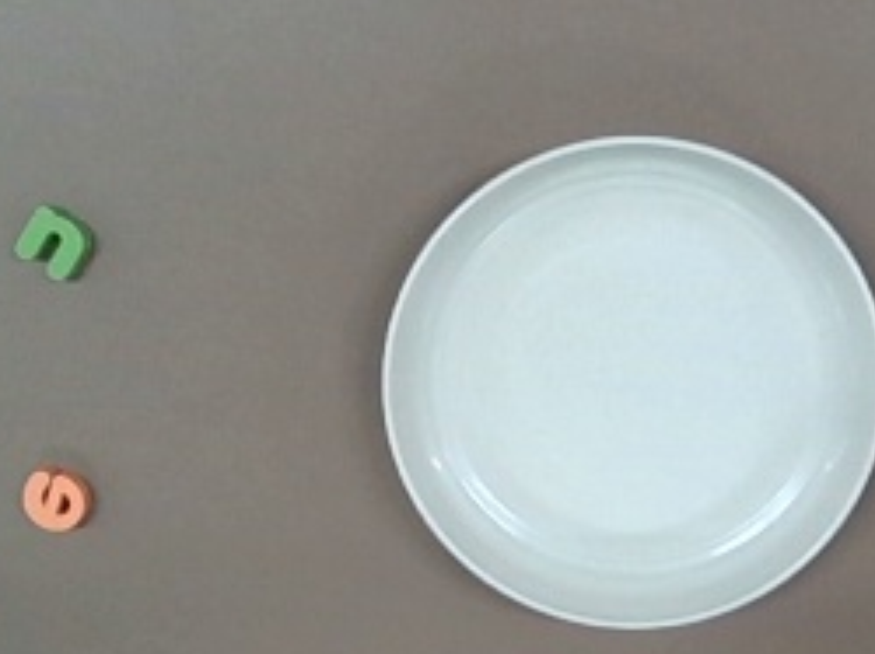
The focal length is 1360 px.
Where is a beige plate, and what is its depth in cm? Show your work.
Pixel: (638, 386)
Edge pixels: (616, 137), (654, 629)
Span in the image = √((654 − 616)² + (629 − 137)²) = 493 px
Physical span ≈ 19.9 cm
Distance = focal length × physical span / span in the image = 1360 × 19.9 / 493 = 54.9 cm
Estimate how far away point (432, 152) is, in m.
0.533
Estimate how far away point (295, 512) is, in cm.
57.2
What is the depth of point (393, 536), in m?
0.575
